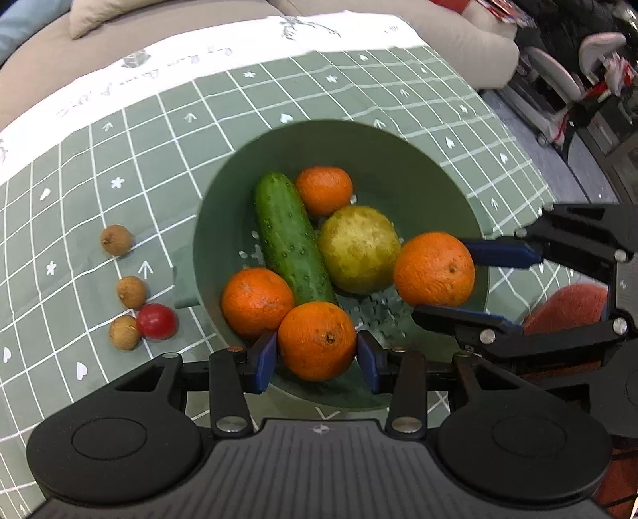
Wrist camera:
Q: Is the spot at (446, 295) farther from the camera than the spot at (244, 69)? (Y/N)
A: N.
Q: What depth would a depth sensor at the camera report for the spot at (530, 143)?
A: Approximately 1125 millimetres.
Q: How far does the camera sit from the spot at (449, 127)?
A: Approximately 357 millimetres.
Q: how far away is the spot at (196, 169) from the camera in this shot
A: Approximately 257 millimetres.
